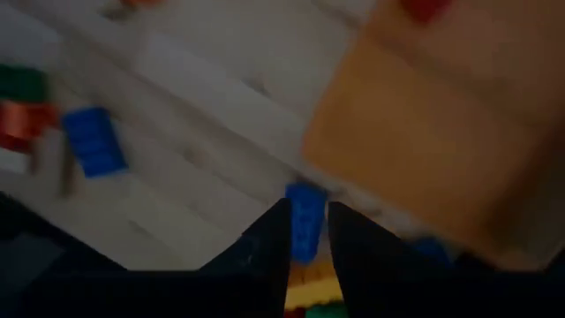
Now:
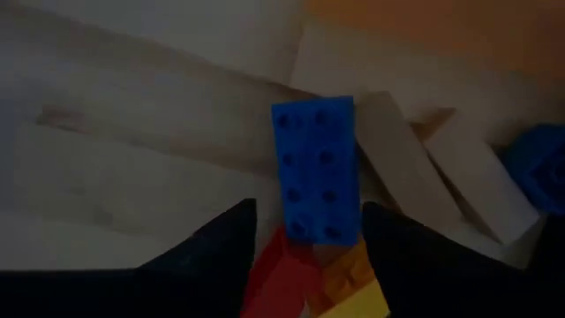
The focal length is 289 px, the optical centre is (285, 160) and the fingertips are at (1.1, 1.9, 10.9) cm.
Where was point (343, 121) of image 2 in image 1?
[319, 204]
